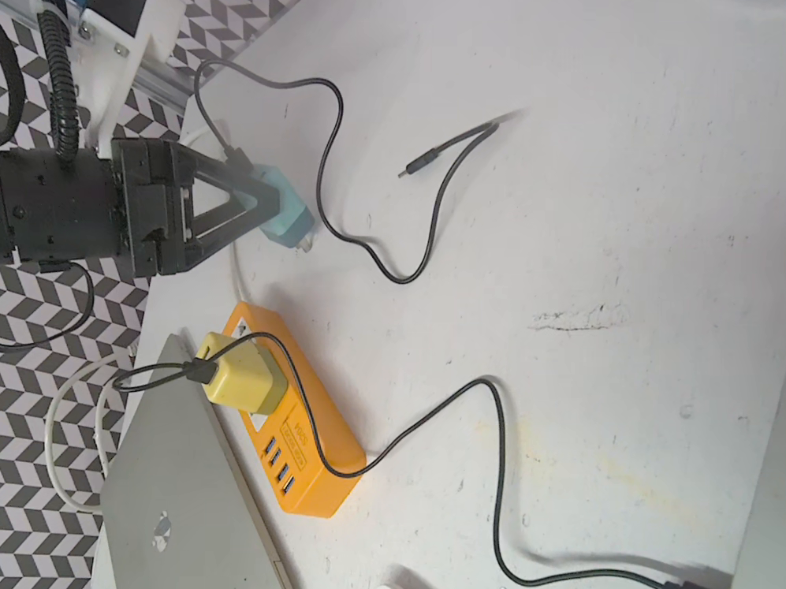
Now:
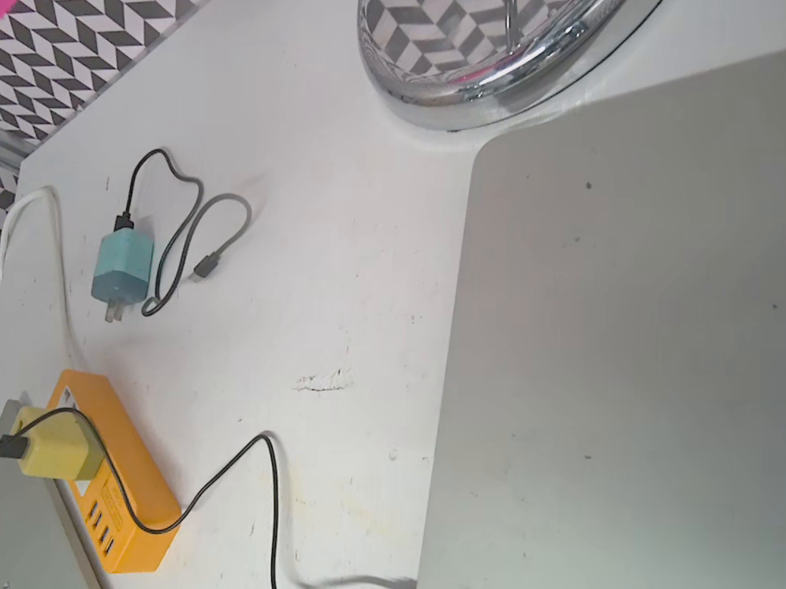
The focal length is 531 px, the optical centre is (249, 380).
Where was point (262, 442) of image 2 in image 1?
[481, 388]
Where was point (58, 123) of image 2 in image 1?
[228, 55]
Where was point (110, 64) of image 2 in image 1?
out of view
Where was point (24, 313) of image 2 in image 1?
hidden
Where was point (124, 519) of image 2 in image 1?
[310, 458]
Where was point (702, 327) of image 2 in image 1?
out of view
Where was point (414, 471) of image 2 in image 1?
[723, 433]
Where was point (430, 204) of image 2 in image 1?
[774, 87]
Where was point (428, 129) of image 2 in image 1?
out of view
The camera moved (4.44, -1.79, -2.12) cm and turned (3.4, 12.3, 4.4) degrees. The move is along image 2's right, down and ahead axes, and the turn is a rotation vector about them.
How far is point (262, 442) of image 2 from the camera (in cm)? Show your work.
Same point in image 1: (481, 388)
Lens distortion: small
With the camera's turn undone = (481, 388) rotated by (-3.4, -12.3, -4.4) degrees = (357, 406)
Parallax in x = 357 - 262 = 95 px
Pixels from centre = 357 - 249 = 108 px
Depth = (focal length * move right - pixels from centre * move ahead) / parallax = (531 * 4.44 - 108 * (-2.12)) / 95 = (2357.64 - (-228.96)) / 95 = 2586.6 / 95 = 27.2 cm
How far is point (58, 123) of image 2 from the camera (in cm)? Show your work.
Same point in image 1: (228, 55)
Lens distortion: small, but non-square pixels can throw off triangulation
Depth by eye ≈ 59.8 cm
